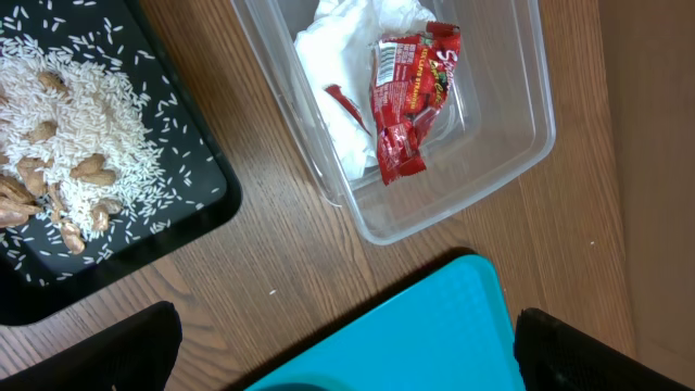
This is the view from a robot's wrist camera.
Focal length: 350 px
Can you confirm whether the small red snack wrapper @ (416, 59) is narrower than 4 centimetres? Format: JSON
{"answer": false}

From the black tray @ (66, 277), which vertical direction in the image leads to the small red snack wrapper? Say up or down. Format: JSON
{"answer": "up"}

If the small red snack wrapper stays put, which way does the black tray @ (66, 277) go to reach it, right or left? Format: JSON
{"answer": "right"}

